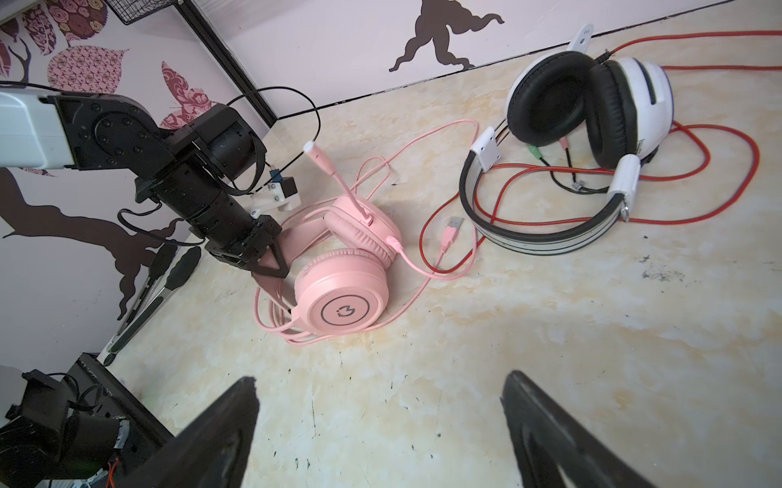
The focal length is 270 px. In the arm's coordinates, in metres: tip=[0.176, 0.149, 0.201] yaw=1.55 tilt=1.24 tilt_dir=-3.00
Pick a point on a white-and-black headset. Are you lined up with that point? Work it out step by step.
White-and-black headset: pixel (571, 88)
Going straight down, the gripper lands at: (478, 448)
Offset right in the image ≈ 0.195 m
Offset up in the image ≈ 0.302 m
Image right, in the arm's axes = (cos(yaw), sin(yaw)) = (cos(1.55), sin(1.55)) = (0.021, 1.000)
Image up, in the arm's axes = (-sin(yaw), cos(yaw)) = (-1.000, 0.021)
Move = offset right × image right + offset up × image up = 0.195 × (0.021, 1.000) + 0.302 × (-1.000, 0.021) = (-0.298, 0.201) m
Target = tip + move = (0.176, 0.149) + (-0.298, 0.201) = (-0.122, 0.350) m
Distance to move = √((-0.298)² + 0.201²) = 0.359 m
Lined up (within 0.02 m)? 0.359 ≥ 0.02, so no
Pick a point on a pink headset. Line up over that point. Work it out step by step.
Pink headset: pixel (340, 287)
Going straight down, the gripper lands at: (478, 448)
Offset right in the image ≈ -0.089 m
Offset up in the image ≈ 0.119 m
Image right, in the arm's axes = (cos(yaw), sin(yaw)) = (cos(1.55), sin(1.55)) = (0.021, 1.000)
Image up, in the arm's axes = (-sin(yaw), cos(yaw)) = (-1.000, 0.021)
Move = offset right × image right + offset up × image up = -0.089 × (0.021, 1.000) + 0.119 × (-1.000, 0.021) = (-0.121, -0.087) m
Target = tip + move = (0.176, 0.149) + (-0.121, -0.087) = (0.055, 0.062) m
Distance to move = √((-0.121)² + (-0.087)²) = 0.149 m
Already lined up (within 0.02 m)? 0.149 ≥ 0.02, so no
